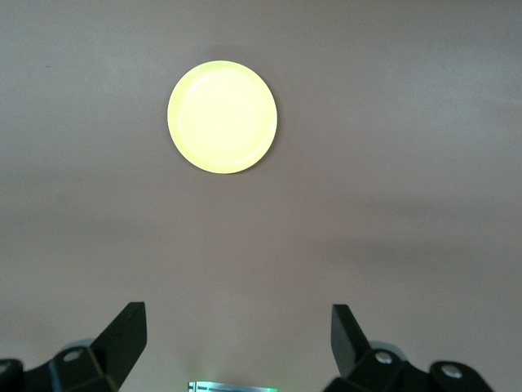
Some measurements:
fingertips to the yellow plate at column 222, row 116 along approach axis ... 15.8 inches
the yellow plate left/right of gripper ... left
fingers-to-yellow plate vertical offset, tool frame ... 6.1 inches up
